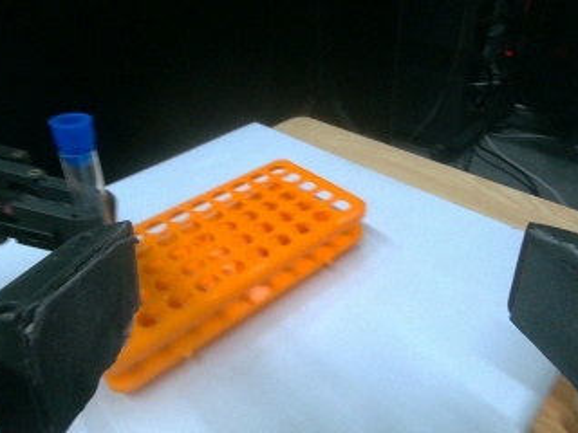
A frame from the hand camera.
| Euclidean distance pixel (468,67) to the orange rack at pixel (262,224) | 1401 mm |
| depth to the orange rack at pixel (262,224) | 334 mm |
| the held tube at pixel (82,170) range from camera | 172 mm |
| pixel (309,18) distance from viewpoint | 1453 mm |
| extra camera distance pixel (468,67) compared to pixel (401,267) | 1086 mm |
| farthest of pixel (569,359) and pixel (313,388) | pixel (313,388) |
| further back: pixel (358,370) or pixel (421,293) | pixel (421,293) |
